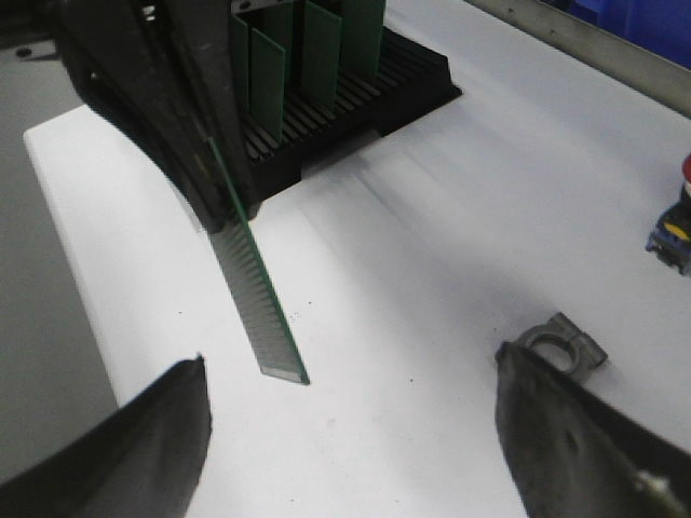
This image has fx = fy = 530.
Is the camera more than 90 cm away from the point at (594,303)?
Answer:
No
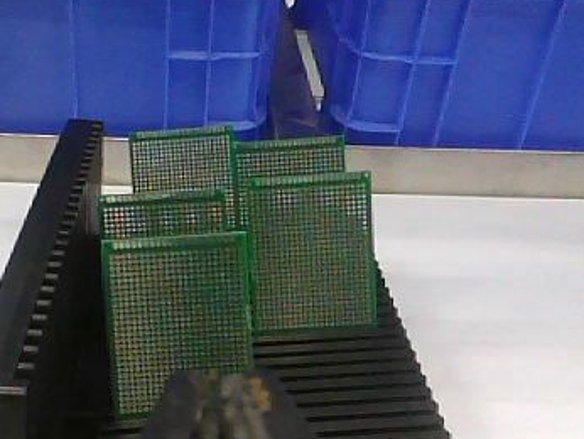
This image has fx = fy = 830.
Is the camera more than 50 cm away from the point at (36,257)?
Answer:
No
